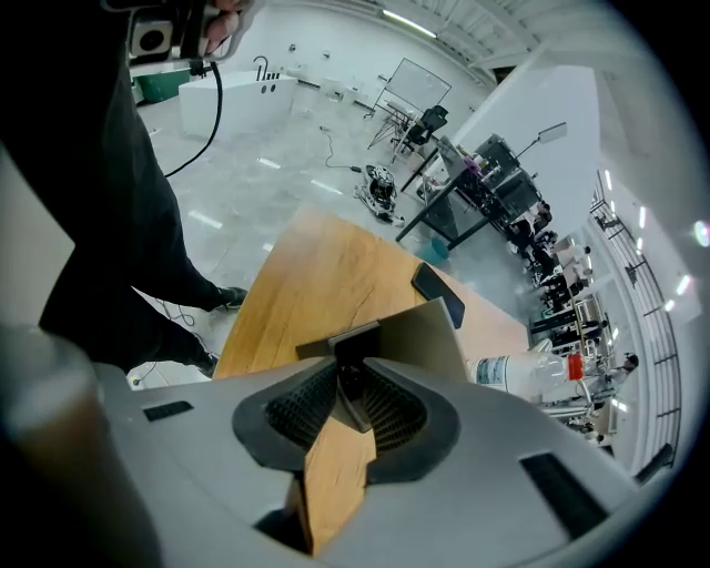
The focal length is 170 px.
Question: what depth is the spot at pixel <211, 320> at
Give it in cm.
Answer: 73.6 centimeters, roughly.

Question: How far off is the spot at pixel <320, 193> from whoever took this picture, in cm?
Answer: Approximately 142.8 centimeters.

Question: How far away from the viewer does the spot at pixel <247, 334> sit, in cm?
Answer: It's about 18.4 centimeters away.

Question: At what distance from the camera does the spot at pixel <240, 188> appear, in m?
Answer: About 1.127 meters.

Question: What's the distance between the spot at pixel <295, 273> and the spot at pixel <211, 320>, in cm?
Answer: 87.8 centimeters

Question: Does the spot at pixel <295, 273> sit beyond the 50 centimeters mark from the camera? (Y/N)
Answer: N

